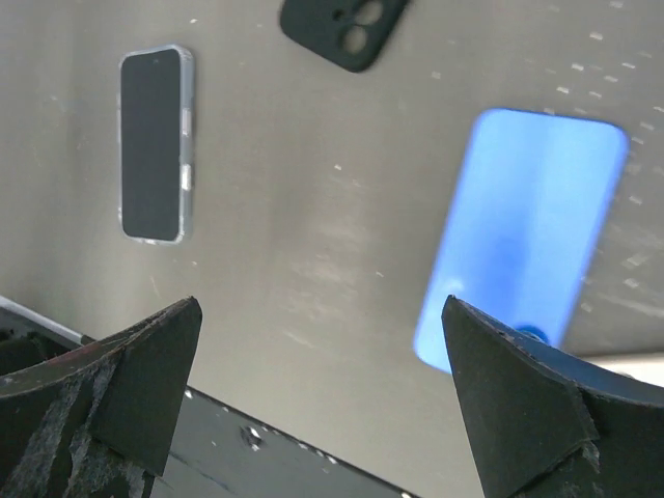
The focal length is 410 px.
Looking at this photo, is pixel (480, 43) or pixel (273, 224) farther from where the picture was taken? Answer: Pixel (273, 224) is deeper.
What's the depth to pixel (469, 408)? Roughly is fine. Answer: It's 121 millimetres away.
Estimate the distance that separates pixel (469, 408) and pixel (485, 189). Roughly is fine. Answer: Roughly 131 millimetres in a straight line.
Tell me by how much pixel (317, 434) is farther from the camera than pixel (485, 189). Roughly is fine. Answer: About 64 millimetres further away.
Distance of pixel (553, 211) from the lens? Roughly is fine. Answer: Close to 202 millimetres.
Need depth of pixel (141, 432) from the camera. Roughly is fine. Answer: 102 millimetres.
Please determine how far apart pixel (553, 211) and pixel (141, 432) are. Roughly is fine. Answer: Just about 200 millimetres.
